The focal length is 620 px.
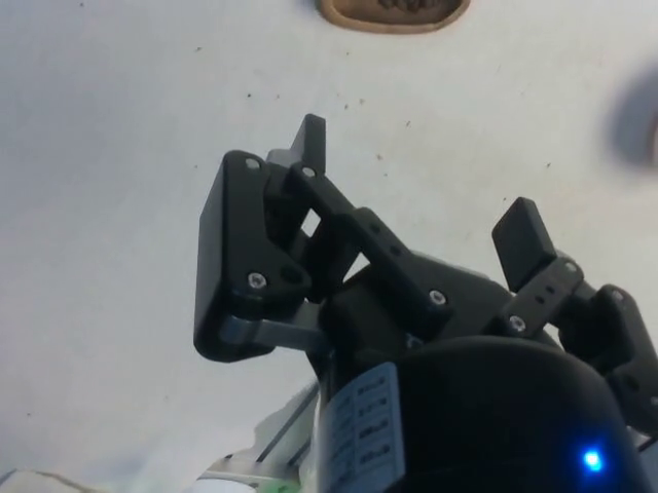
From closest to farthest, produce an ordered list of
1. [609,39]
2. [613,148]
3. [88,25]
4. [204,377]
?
[88,25]
[609,39]
[613,148]
[204,377]

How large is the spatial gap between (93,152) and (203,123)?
0.257 ft

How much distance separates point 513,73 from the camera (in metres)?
0.44

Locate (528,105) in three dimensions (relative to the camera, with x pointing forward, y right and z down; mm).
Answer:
(459, 144, -111)

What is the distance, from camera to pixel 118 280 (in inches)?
20.39

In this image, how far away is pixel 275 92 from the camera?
0.42m

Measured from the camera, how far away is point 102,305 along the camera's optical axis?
53.4 cm

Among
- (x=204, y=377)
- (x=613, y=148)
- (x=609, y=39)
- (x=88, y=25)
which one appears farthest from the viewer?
(x=204, y=377)

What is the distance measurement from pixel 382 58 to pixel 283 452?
499mm

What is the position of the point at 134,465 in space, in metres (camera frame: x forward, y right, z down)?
(0.700, -0.219, 0.231)

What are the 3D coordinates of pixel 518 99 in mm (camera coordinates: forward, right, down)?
(453, 135, -114)

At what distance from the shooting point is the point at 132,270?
0.51 metres

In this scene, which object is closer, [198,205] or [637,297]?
[198,205]

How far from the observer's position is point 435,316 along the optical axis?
0.487 ft

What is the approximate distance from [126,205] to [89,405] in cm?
25.8

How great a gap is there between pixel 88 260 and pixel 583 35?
0.40 metres

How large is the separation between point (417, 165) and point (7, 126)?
287mm

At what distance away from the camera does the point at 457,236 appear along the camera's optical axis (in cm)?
53.9

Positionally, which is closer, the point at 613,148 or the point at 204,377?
the point at 613,148

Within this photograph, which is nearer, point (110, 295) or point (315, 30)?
point (315, 30)

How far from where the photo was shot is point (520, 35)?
1.377ft

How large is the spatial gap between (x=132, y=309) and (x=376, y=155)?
0.25 meters

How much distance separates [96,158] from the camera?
17.19 inches
